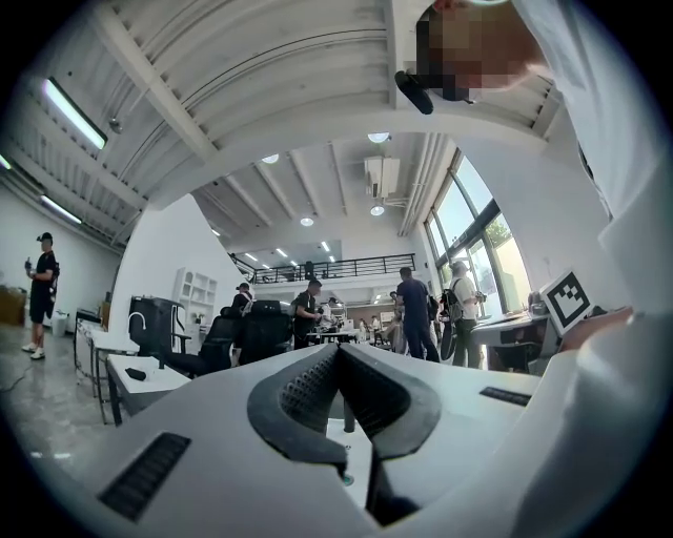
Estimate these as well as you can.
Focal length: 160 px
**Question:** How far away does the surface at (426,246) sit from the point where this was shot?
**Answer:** approximately 5.730 m

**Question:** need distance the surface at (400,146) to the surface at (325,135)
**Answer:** approximately 4.478 m

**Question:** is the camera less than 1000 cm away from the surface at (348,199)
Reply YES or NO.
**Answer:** YES

